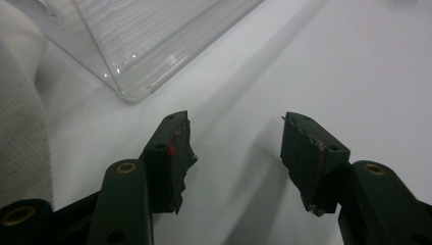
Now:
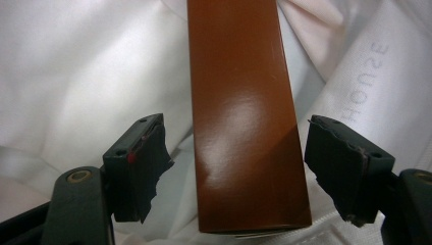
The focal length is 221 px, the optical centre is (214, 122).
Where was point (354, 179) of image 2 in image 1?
on the gripper
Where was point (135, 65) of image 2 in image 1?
out of view
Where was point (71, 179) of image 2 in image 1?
on the gripper
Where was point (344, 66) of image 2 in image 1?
out of view
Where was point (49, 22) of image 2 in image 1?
out of view
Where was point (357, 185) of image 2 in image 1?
on the gripper
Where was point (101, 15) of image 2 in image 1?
out of view
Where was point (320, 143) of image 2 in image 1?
on the gripper
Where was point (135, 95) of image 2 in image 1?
out of view
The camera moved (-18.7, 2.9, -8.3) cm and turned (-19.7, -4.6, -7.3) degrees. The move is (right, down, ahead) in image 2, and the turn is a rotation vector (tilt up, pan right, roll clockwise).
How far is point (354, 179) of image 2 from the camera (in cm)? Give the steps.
Same point in image 1: it moves with the camera, so can't triangulate
Estimated depth ≈ 6.9 cm
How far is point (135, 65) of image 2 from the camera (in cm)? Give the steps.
Same point in image 1: out of view, so can't triangulate
Estimated depth ≈ 17.4 cm
